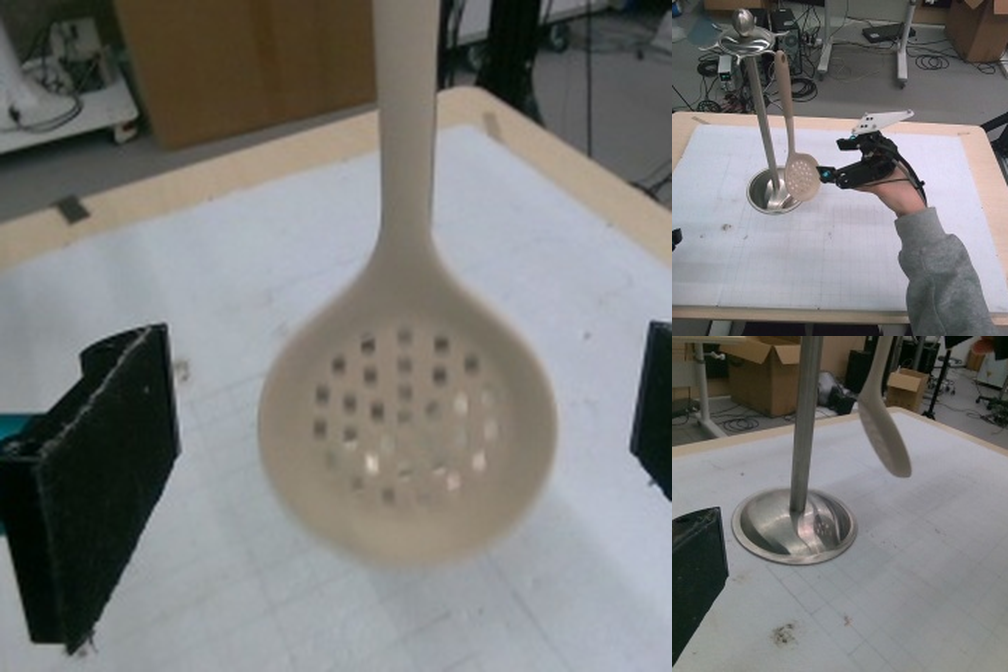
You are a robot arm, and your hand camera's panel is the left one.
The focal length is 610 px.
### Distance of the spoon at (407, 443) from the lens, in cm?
The camera is 20.9 cm from the spoon at (407, 443).

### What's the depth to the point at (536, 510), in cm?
About 30.7 cm.

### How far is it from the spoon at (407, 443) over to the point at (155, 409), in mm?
approx 128 mm

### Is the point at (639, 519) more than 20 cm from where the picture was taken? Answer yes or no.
Yes.

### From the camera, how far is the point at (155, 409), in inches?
That's 3.7 in.

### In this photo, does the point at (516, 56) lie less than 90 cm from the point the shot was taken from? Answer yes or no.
No.

